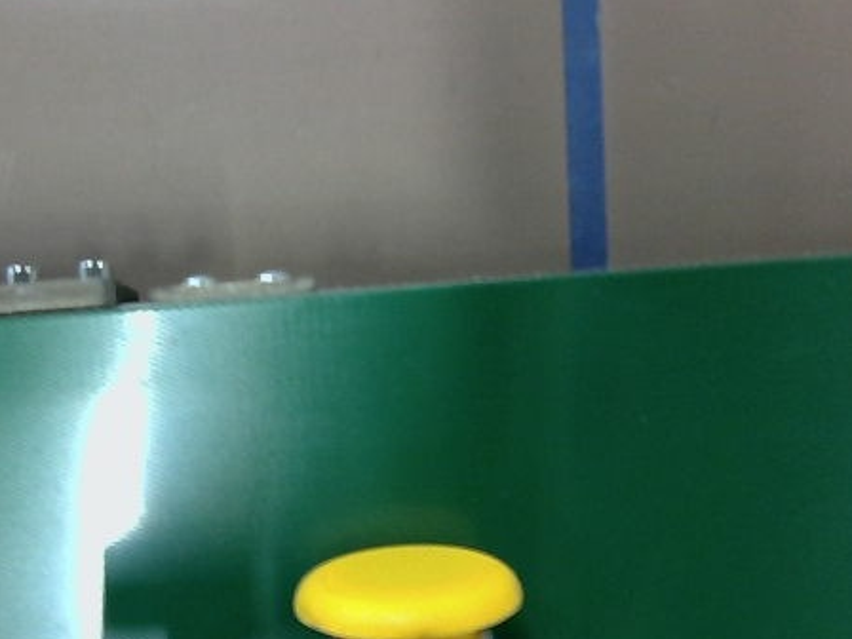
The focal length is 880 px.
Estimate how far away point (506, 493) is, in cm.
17.4
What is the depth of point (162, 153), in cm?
23.9
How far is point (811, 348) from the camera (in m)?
0.171
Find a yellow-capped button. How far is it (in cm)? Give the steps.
Position in the image: (417, 592)
Edges: (295, 595), (522, 599)
Size in pixels = sqrt((522 - 295)^2 + (599 - 595)^2) = 227 px
Real size: about 4.2 cm
Depth = focal length * real size / size in pixels = 880 * 4.2 / 227 = 16.3 cm
